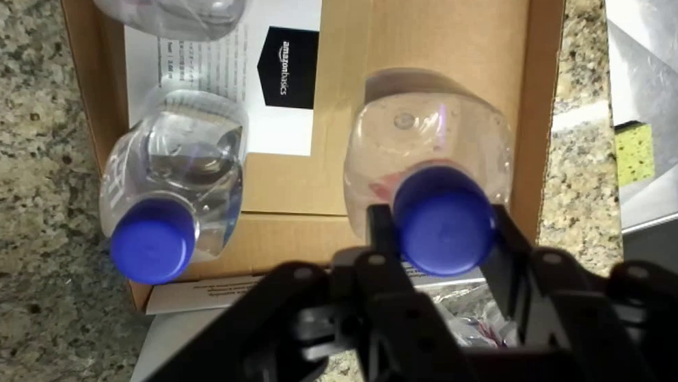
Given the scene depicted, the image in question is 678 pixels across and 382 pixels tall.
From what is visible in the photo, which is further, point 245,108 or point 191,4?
point 245,108

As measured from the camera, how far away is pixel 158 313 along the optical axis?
393mm

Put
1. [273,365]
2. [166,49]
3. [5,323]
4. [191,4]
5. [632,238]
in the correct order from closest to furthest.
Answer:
[273,365], [191,4], [166,49], [5,323], [632,238]

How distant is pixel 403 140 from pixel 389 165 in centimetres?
1.1

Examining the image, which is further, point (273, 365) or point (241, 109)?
point (241, 109)

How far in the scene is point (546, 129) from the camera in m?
0.38

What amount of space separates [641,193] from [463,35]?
0.40 meters

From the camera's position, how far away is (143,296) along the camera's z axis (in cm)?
39.7

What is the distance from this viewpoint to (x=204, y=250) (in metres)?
0.24

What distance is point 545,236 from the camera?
1.485 ft

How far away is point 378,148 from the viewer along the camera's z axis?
0.19 m

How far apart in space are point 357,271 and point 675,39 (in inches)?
24.45

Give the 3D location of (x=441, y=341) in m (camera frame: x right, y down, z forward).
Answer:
(0.018, 0.027, 0.090)

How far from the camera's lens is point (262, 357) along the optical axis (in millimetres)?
96

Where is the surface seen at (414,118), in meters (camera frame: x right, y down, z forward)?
(0.028, -0.027, 0.187)

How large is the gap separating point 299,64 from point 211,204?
0.15 metres

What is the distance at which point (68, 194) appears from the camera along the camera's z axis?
0.39 metres

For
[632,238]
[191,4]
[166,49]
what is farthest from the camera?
[632,238]

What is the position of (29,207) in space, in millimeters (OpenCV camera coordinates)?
(-238, 13, 390)

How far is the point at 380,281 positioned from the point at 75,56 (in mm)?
288

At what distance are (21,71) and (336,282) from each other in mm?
337

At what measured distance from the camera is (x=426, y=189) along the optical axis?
0.512 ft

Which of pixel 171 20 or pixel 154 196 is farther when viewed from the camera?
pixel 154 196
